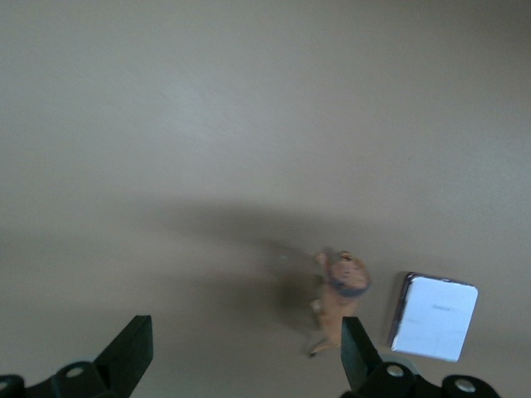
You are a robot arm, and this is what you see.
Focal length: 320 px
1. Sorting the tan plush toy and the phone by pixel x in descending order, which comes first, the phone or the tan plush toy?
the phone
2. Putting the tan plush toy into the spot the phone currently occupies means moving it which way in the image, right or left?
right
